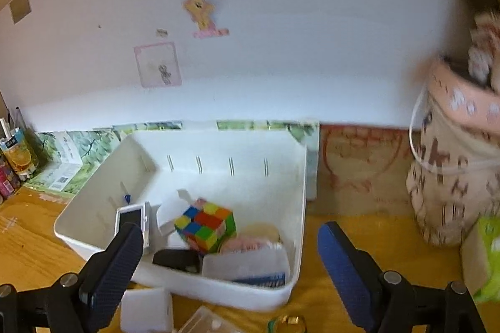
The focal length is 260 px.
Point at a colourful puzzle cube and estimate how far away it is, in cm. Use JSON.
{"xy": [207, 226], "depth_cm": 30.0}
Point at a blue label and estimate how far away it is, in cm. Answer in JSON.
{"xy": [272, 280], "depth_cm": 23.1}
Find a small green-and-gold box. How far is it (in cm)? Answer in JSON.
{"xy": [288, 328], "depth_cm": 19.8}
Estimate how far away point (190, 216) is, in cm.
31.6
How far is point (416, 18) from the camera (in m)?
0.230
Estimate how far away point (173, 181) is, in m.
0.459
